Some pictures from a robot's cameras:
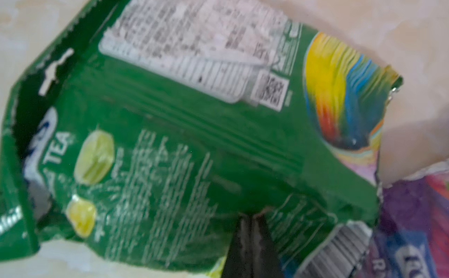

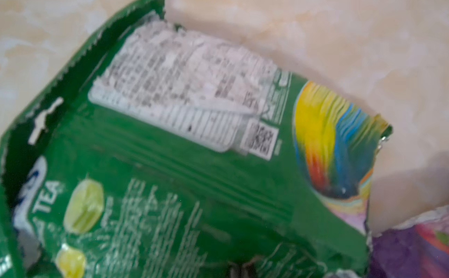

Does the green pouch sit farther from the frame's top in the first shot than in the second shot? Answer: no
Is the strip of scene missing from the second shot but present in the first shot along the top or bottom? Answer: bottom
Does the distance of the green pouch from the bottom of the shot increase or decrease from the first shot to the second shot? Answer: decrease
